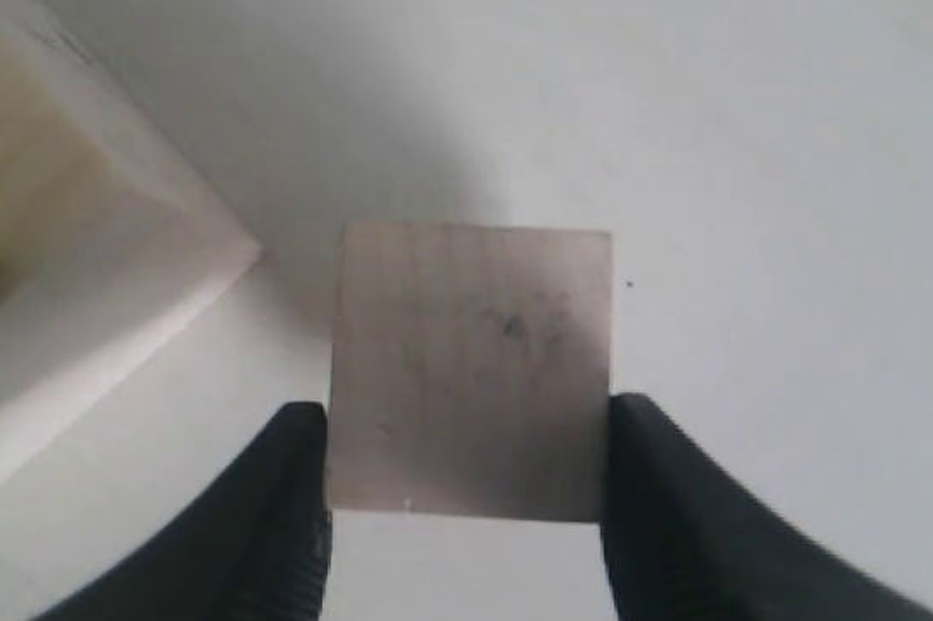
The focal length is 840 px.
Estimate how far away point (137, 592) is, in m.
0.071
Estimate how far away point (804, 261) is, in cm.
17.4
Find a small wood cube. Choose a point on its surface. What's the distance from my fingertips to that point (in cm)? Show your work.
Where the fingertips would meet: pixel (465, 464), depth ~ 12.0 cm
Small wood cube: pixel (469, 355), depth ~ 11.0 cm
Ahead = object depth - fingertip depth = 11.0 - 12.0 = -1.0 cm
Right of the fingertips ~ 0.0 cm
Down from the fingertips ~ -1.7 cm
Distance = sqrt(ahead**2 + right**2 + down**2) = sqrt((-1.0)**2 + 0.0**2 + (-1.7)**2) = 2.0 cm
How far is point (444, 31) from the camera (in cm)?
17.7
